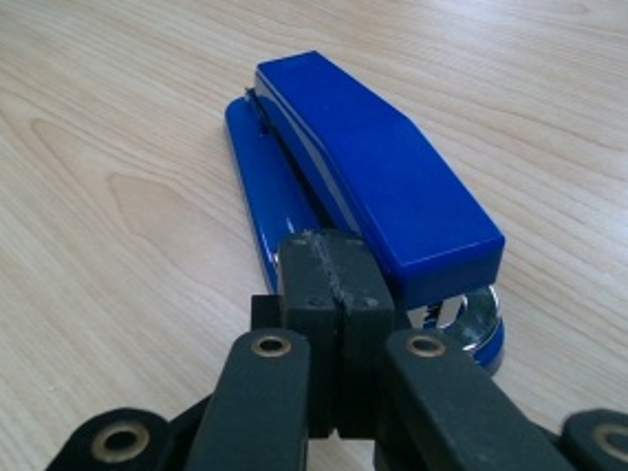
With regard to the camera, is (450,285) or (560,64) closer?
(450,285)

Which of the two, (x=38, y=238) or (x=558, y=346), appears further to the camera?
(x=38, y=238)

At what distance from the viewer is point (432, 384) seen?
0.06 metres

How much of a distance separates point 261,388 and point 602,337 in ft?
0.39

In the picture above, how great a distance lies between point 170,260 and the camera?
0.16 metres

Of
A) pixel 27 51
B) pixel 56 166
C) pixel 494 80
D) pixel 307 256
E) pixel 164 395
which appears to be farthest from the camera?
pixel 27 51

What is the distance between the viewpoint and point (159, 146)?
0.640 feet

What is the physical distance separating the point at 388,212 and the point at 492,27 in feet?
0.63

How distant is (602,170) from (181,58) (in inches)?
7.49

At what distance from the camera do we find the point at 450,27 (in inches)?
9.65

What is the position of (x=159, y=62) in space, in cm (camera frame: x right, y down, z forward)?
(-7.7, -8.6, 23.4)

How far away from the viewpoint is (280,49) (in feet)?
0.78

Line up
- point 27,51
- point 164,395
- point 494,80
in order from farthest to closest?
point 27,51 > point 494,80 > point 164,395

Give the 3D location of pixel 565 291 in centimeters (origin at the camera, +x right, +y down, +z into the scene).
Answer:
(7.5, 1.7, 14.9)

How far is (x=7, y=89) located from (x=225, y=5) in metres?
0.12

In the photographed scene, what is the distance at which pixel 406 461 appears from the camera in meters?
0.07

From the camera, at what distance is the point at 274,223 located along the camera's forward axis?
0.494 ft

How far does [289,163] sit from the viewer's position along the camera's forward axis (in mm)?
168

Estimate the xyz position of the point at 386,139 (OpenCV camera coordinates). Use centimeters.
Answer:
(1.7, -2.3, 11.7)

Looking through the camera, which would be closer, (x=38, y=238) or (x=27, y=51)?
(x=38, y=238)

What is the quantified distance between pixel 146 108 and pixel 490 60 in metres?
0.16

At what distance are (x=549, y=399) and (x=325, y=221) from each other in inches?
2.98

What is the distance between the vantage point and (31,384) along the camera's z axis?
5.22 inches
